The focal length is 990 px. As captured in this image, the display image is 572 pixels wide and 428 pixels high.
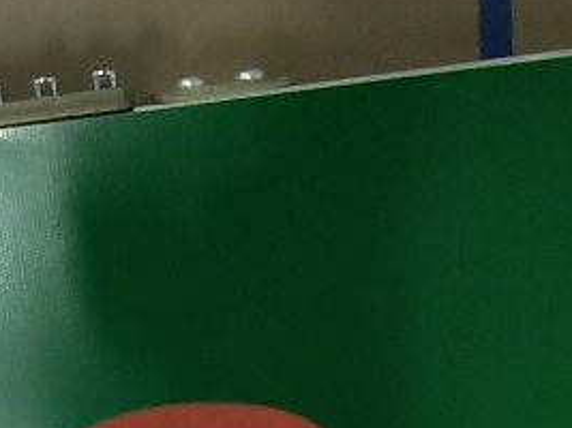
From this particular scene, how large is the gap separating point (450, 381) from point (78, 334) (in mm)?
98

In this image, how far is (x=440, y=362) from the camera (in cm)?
26.3

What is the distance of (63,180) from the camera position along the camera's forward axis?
244 mm

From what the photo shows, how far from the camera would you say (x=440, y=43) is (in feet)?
1.057

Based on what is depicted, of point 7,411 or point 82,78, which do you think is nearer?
point 7,411

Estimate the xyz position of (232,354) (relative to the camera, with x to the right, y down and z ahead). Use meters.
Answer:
(-0.014, 0.036, 0.255)

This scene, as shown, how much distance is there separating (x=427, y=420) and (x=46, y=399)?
100 millimetres

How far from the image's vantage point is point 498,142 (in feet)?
0.845

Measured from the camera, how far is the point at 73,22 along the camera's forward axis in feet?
1.002

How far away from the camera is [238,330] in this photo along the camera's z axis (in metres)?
0.255

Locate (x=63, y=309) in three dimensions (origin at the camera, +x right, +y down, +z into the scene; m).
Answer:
(-0.056, 0.024, 0.248)

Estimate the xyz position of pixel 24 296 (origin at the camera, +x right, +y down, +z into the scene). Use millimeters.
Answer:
(-66, 20, 246)

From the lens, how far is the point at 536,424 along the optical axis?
26.9 centimetres

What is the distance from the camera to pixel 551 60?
257 mm

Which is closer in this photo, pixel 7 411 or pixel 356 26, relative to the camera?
pixel 7 411

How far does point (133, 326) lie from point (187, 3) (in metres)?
0.110

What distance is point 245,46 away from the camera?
1.030 ft

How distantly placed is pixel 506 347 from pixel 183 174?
0.095 meters

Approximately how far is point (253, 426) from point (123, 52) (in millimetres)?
176

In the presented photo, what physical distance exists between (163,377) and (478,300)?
8.3cm
